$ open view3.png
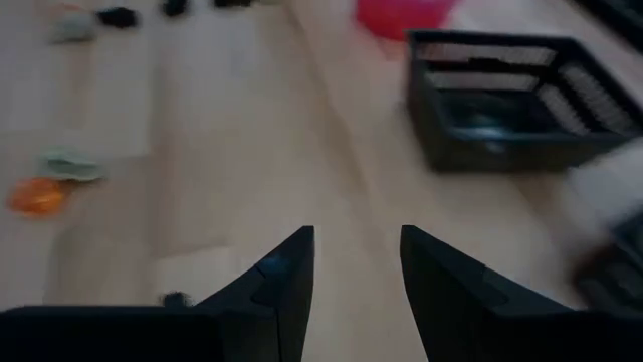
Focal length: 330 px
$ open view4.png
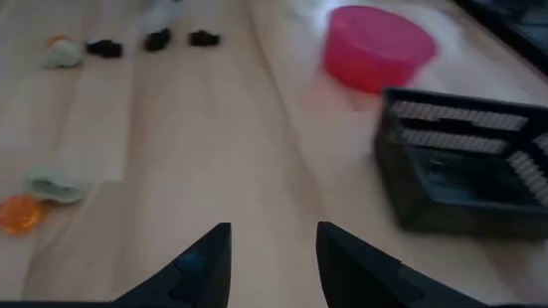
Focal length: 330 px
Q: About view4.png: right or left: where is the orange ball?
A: Left
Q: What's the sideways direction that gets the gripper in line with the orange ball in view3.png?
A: Left
